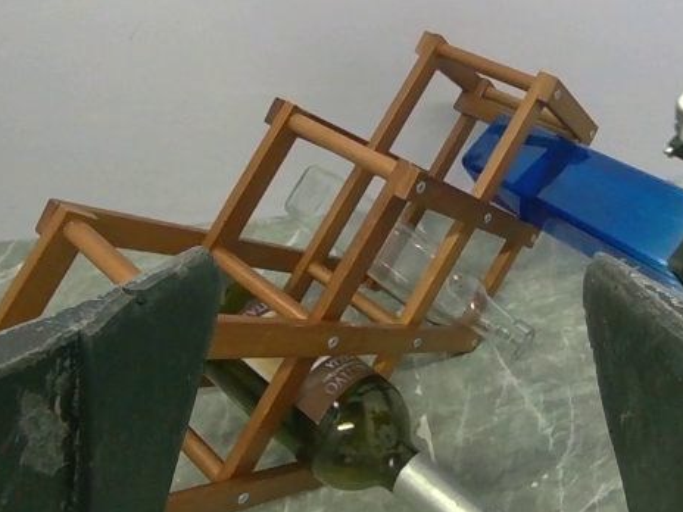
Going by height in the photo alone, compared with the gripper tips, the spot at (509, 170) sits higher.
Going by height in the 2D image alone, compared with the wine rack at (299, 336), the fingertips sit higher.
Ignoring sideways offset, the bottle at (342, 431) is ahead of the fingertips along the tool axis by 4.6 centimetres.
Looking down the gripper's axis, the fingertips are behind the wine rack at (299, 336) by 7.5 centimetres.
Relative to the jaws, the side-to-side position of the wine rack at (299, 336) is 6.3 centimetres left.
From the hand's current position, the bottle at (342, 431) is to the left.
